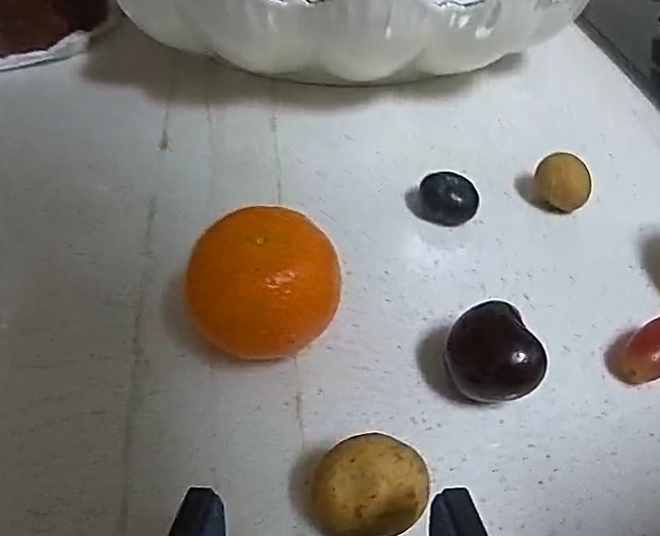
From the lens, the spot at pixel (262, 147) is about 26.1 cm away.
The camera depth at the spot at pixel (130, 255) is 21.5 cm.
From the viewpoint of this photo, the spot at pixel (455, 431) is 16.7 cm away.
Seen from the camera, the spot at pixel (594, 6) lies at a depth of 39.4 cm.
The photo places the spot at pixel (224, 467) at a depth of 15.8 cm.
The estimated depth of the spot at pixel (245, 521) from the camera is 14.7 cm.
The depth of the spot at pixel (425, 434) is 16.6 cm.
